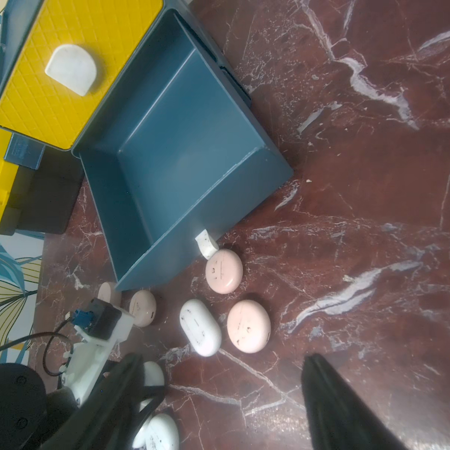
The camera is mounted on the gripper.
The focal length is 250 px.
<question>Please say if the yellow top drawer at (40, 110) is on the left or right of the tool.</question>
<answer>Left, no doubt.</answer>
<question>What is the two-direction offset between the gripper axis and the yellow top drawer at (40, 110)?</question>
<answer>Shift 18.1 cm to the left and 6.8 cm up.</answer>
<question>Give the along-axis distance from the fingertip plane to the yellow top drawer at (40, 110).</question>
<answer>Around 20.7 cm to go.</answer>
